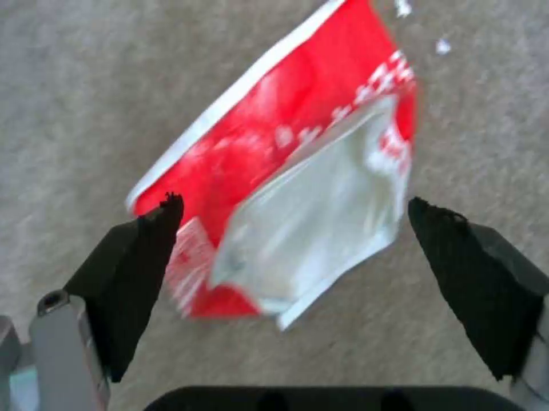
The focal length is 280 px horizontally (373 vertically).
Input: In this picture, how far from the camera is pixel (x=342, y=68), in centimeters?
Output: 16.3 cm.
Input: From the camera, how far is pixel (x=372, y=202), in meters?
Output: 0.149 m.
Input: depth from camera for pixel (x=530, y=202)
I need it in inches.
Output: 6.3 in.
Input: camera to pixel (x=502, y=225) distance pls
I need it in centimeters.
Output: 16.0 cm.
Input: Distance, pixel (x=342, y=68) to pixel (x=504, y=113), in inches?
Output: 3.8 in.
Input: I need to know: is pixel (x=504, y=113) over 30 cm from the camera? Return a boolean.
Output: False
